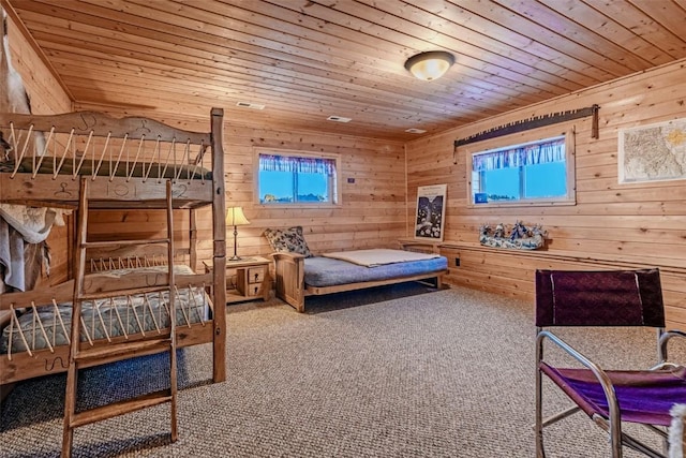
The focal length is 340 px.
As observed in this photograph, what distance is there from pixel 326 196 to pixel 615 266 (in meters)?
3.88

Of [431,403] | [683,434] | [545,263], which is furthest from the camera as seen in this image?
[545,263]

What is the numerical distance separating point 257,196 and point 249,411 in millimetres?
3503

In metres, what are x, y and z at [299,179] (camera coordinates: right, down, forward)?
(-0.69, -0.79, 5.46)

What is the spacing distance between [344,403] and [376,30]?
8.38ft

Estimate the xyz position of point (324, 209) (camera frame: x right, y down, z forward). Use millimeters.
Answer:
(-305, -313, 5566)

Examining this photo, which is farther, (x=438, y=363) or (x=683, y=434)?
(x=438, y=363)

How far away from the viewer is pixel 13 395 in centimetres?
211

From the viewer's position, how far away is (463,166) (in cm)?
531

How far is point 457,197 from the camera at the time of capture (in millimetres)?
5418

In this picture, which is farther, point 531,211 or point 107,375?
point 531,211

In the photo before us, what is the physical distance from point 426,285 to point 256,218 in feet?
8.75

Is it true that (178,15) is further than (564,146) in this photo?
No

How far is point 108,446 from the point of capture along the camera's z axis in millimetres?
1660

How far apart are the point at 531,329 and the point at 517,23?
8.41 feet

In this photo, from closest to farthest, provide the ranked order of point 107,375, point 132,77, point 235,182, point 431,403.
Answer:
point 431,403
point 107,375
point 132,77
point 235,182

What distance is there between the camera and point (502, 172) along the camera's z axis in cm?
491

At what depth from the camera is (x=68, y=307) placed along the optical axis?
2264mm

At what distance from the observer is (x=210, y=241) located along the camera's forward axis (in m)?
4.66

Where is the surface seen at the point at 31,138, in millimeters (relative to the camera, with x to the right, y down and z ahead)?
(-2077, -601, 2287)

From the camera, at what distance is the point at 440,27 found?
2.49 m

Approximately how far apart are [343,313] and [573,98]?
3599 millimetres

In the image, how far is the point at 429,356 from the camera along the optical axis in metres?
2.64
